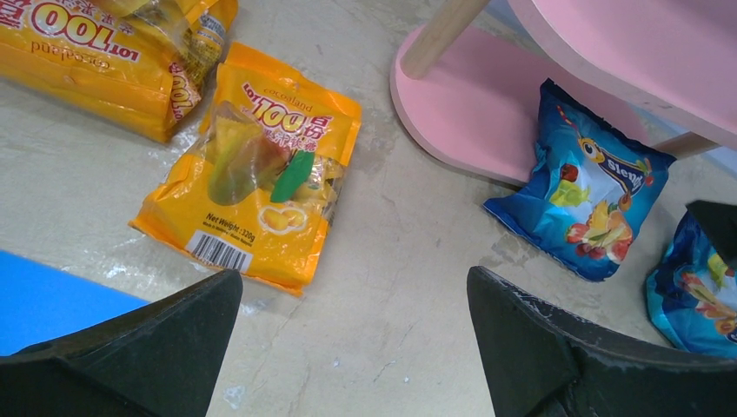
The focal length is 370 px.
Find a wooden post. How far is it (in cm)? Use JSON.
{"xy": [421, 62], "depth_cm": 36.8}
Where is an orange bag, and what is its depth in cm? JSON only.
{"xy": [121, 60], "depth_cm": 26.9}
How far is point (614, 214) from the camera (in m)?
0.42
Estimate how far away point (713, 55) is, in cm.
30.5
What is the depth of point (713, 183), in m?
0.61
